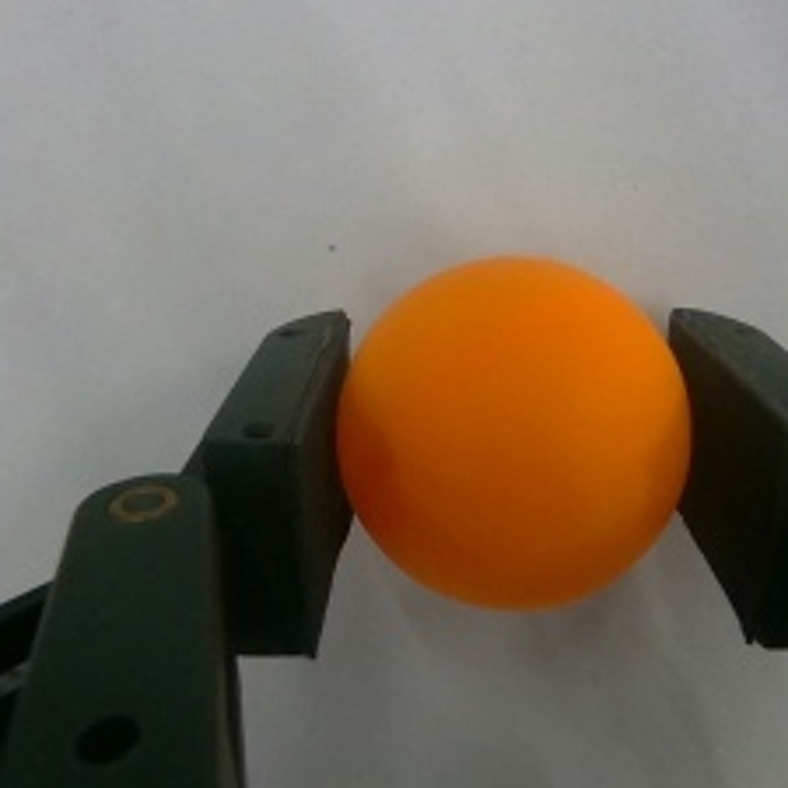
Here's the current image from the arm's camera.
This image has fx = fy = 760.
The span of the orange ball from edge to edge is 0.038 metres.
